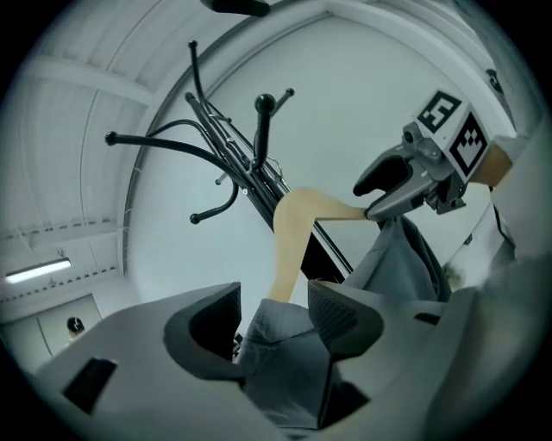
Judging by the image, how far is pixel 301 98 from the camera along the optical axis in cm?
66.1

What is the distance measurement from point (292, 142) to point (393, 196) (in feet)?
2.293

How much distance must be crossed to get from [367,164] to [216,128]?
71.4 cm

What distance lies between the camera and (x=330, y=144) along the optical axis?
631 mm

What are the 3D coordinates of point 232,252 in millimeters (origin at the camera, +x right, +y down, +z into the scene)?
(-223, 170, 622)

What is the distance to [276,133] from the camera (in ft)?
2.356

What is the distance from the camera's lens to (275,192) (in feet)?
0.712

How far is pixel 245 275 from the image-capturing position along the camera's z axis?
1.974 feet

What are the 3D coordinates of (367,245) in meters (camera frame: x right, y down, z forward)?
(0.457, 0.137, 0.572)

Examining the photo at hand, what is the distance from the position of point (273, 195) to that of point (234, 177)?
7.3cm

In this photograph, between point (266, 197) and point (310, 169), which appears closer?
point (266, 197)

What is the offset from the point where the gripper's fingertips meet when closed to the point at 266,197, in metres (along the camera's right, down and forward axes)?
(-0.025, -0.088, 0.101)

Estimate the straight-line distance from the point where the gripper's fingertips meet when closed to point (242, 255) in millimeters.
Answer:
541

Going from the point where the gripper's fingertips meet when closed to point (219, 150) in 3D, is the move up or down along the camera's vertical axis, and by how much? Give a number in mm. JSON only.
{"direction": "up", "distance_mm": 188}

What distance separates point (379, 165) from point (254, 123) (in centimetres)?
87.9

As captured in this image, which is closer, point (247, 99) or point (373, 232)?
point (373, 232)

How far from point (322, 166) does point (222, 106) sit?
978 mm

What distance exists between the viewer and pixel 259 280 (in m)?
0.583

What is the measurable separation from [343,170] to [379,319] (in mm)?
729

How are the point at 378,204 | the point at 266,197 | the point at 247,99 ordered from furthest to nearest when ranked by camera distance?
the point at 247,99
the point at 266,197
the point at 378,204

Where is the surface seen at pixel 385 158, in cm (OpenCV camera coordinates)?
(17.2, -9.7, 16.0)

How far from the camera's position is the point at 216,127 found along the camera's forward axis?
8.75 inches

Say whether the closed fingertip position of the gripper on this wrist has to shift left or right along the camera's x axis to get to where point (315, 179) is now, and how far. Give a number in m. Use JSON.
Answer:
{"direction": "right", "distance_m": 0.195}

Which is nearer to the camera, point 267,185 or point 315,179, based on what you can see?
point 267,185

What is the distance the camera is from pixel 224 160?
0.223 metres

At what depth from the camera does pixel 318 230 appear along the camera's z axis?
64.9 cm

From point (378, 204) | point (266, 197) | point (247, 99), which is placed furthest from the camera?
point (247, 99)
